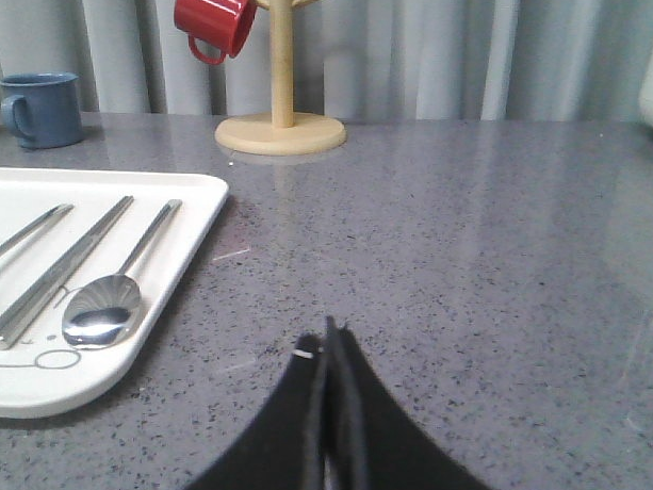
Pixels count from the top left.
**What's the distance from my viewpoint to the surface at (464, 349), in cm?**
26.0 cm

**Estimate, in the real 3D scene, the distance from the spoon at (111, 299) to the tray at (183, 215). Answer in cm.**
13.1 cm

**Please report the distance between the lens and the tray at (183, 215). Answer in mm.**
394 mm

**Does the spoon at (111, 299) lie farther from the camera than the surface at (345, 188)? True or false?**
false

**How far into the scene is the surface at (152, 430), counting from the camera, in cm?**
21.1 cm

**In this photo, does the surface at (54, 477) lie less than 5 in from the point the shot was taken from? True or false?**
false

